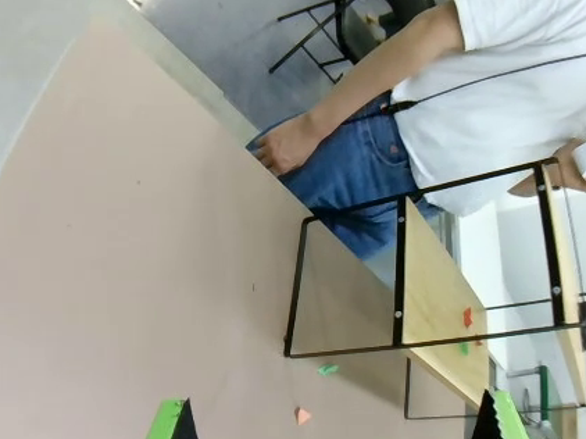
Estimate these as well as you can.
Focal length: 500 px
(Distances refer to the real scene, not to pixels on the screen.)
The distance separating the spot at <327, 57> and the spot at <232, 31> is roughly 1.03 meters.
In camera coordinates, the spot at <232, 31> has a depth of 2.35 meters.
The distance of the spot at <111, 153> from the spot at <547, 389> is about 2.51 meters.
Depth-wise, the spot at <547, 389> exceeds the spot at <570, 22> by 1.57 meters.
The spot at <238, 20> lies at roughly 2.42 meters from the camera.
